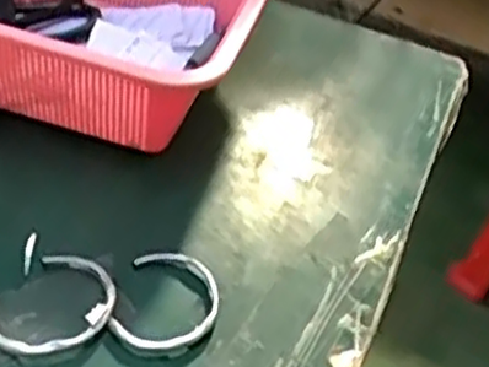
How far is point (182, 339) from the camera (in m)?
0.445
